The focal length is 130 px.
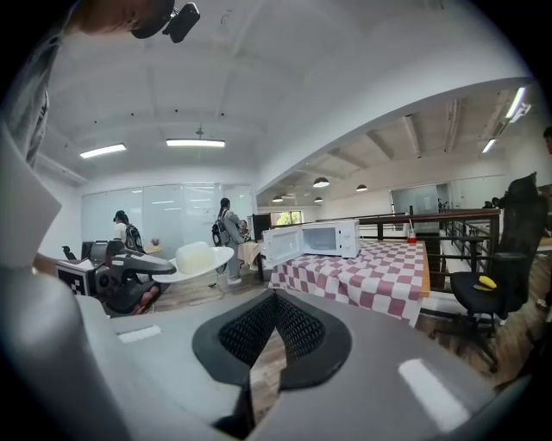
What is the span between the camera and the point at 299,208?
251.04 inches

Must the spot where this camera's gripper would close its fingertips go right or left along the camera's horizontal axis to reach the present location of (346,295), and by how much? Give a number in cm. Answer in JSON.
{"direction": "right", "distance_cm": 37.7}

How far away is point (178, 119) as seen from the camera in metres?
2.11

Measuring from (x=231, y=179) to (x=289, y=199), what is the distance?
3.29 meters

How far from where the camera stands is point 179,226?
9.993 feet

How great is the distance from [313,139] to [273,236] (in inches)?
79.34

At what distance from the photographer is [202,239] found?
333.4cm

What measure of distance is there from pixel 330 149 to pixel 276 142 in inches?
63.78

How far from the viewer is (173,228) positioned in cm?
296.6

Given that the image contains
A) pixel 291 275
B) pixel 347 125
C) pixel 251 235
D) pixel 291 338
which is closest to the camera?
pixel 291 338

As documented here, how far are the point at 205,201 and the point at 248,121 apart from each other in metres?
2.52

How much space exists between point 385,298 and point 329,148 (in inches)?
85.38

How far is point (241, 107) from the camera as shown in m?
2.43

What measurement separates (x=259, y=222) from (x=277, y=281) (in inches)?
52.46

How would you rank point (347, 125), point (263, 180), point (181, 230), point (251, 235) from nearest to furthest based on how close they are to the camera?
1. point (347, 125)
2. point (251, 235)
3. point (181, 230)
4. point (263, 180)

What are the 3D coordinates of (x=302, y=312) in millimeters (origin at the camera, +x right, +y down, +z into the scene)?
(17, 58, 74)

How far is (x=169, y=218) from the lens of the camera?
2.92 meters

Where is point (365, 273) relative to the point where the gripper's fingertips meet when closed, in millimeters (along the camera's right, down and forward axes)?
(461, 204, 458)

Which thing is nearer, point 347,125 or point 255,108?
point 347,125

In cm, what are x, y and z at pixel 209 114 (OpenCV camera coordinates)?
(-162.8, -264.4, 243.4)

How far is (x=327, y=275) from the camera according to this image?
0.67 m

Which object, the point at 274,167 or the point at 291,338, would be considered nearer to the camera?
the point at 291,338

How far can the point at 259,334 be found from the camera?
0.08 meters

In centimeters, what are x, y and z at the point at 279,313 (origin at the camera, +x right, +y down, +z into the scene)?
(0.3, 7.4, 9.5)

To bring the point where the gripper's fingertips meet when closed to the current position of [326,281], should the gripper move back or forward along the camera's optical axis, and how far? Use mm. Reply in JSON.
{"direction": "forward", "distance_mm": 561}

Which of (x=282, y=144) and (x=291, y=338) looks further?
(x=282, y=144)

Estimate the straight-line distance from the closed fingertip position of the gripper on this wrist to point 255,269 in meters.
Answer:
2.94
